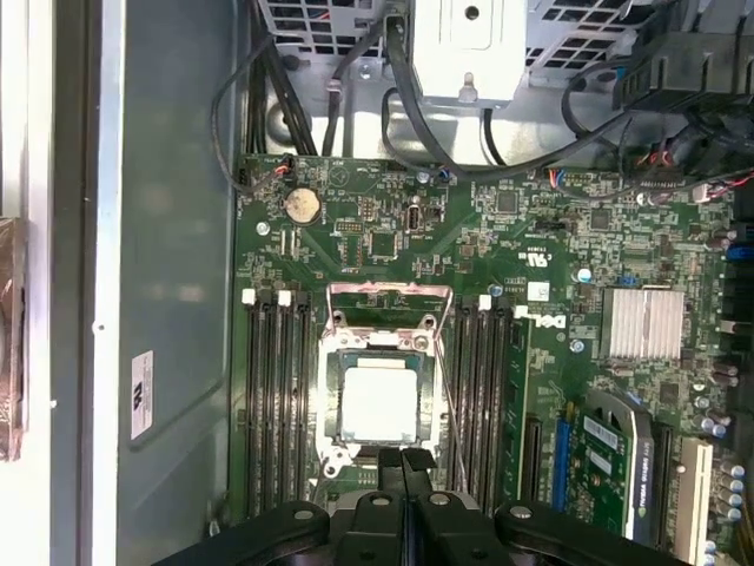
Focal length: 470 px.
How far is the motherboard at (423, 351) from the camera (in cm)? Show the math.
Actual span: about 31.0 cm
Opposite edges: (233, 335), (734, 379)
Span in pixels = sqrt((734 - 233)^2 + (379 - 335)^2) = 503 px
Distance = focal length * actual span / span in pixels = 470 * 31.0 / 503 = 29.0 cm
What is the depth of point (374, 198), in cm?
28.4
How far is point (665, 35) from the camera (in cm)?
20.9
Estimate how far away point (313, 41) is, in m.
0.27
